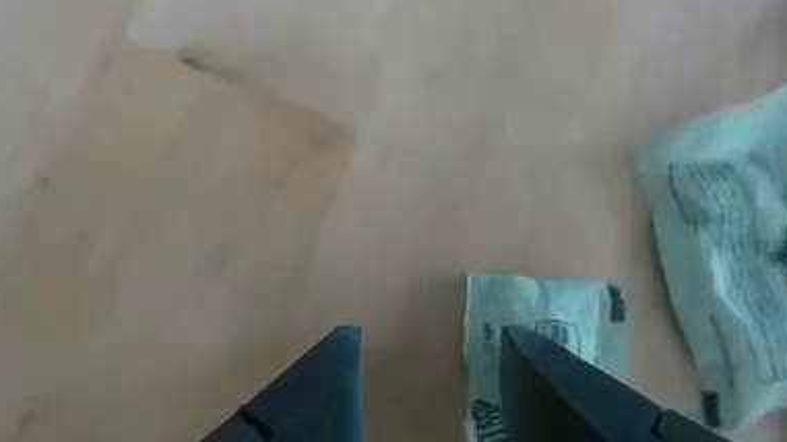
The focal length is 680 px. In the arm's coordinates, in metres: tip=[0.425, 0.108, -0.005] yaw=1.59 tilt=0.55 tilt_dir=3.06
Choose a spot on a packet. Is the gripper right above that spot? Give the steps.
Packet: at (486, 376)
Spot straight below the gripper: (442, 364)
Gap right in the image ~ 0.007 m
Gap up in the image ~ -0.002 m
Image right, in the arm's axes = (cos(yaw), sin(yaw)) = (cos(1.59), sin(1.59)) = (-0.019, 1.000)
Image up, in the arm's axes = (-sin(yaw), cos(yaw)) = (-1.000, -0.019)
Move = gap right * image right + gap up * image up = 0.007 * (-0.019, 1.000) + (-0.002) * (-1.000, -0.019) = (0.002, 0.007) m
Goal = tip + move = (0.425, 0.108) + (0.002, 0.007) = (0.427, 0.115) m
Length of the move = sqrt(0.002**2 + 0.007**2) = 0.007 m
Lined up (within 0.02 m)? 0.007 < 0.02, so yes
